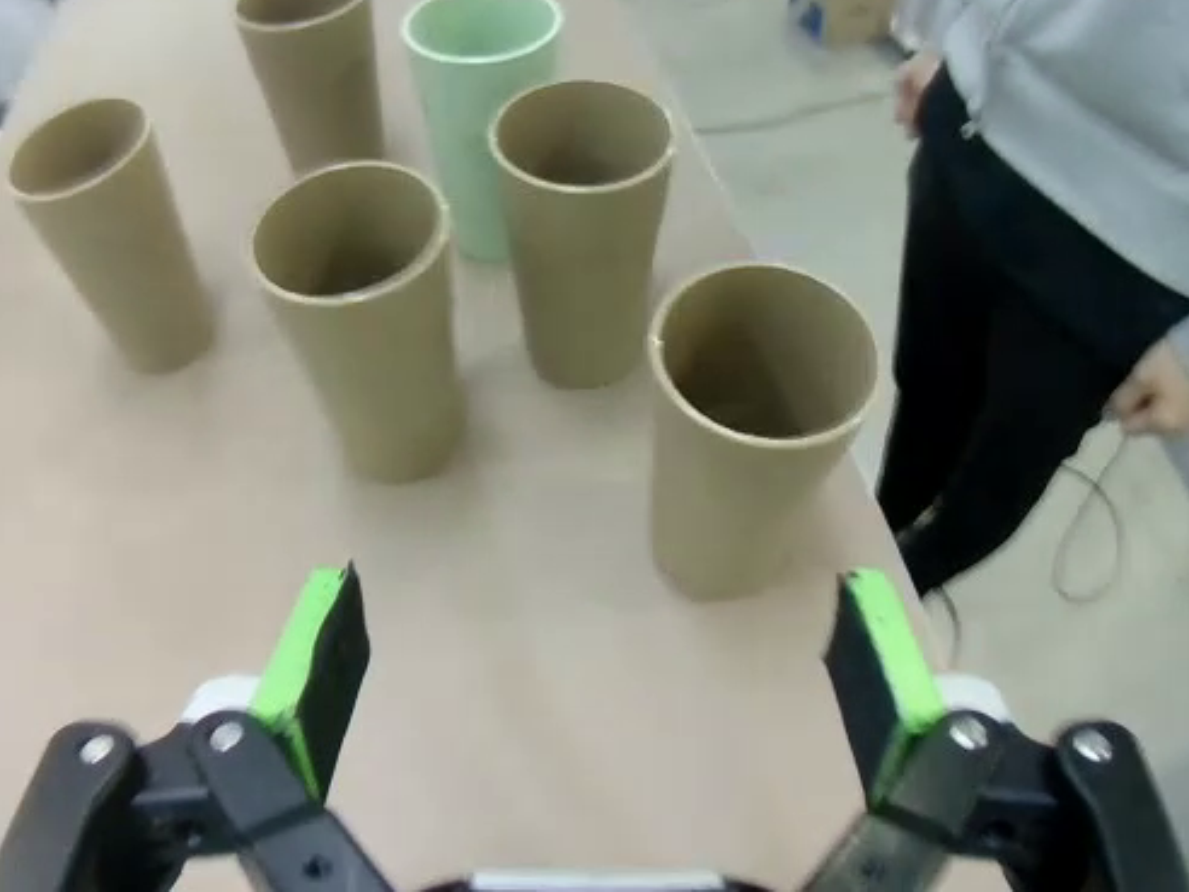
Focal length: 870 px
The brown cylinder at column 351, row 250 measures 7.1cm across.
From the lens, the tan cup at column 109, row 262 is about 43.1cm away.
